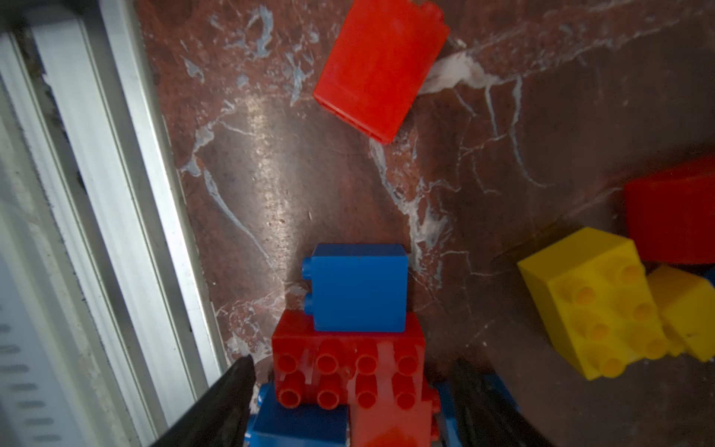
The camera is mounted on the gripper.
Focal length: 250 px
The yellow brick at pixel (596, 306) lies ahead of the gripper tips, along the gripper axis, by 0.4 inches.
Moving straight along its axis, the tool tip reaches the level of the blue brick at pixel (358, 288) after 0.7 inches.
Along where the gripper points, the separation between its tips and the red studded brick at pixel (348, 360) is 0.3 inches.
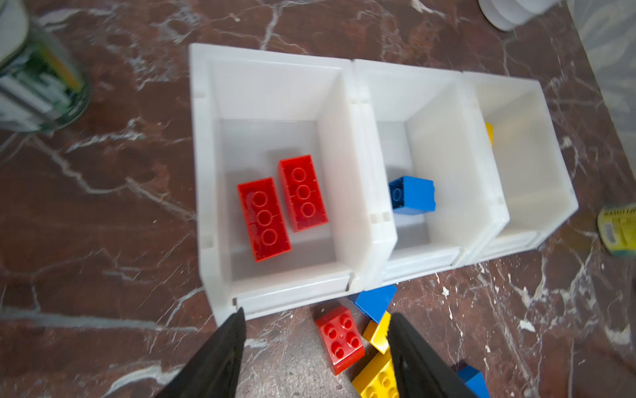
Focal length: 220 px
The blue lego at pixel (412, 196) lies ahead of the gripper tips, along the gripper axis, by 5.7 inches.
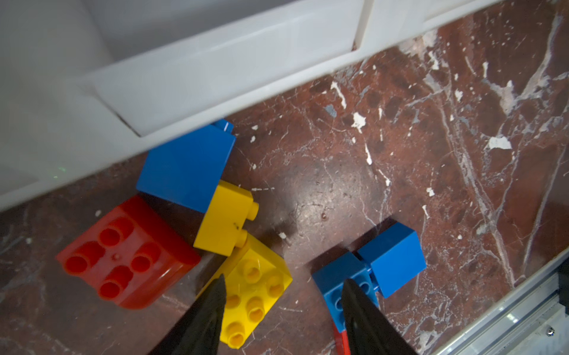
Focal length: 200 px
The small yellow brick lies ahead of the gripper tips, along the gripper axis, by 0.8 inches.
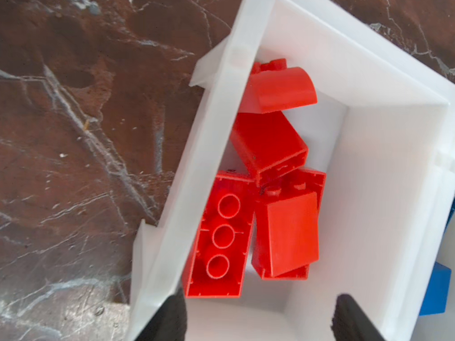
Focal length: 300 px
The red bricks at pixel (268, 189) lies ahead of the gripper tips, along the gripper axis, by 3.0 inches.
